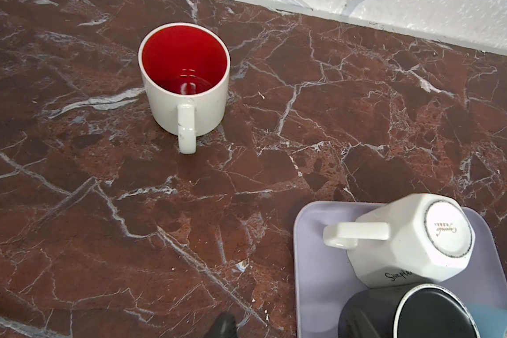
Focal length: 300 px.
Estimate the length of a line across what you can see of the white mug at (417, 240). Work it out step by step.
Physical size: about 12.1 cm
Endpoints: (352, 265), (468, 222)
Size in the image = sqrt((468 - 352)^2 + (265 - 222)^2) = 124 px
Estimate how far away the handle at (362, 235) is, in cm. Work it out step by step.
Physical size: about 6.8 cm
Endpoints: (322, 235), (389, 235)
Size in the image = 389 - 322 = 67 px
Depth = focal length * physical size / size in the image = 300 * 6.8 / 67 = 30.4 cm
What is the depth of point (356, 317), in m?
0.089
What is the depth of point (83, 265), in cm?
27.0
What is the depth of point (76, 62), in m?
0.344
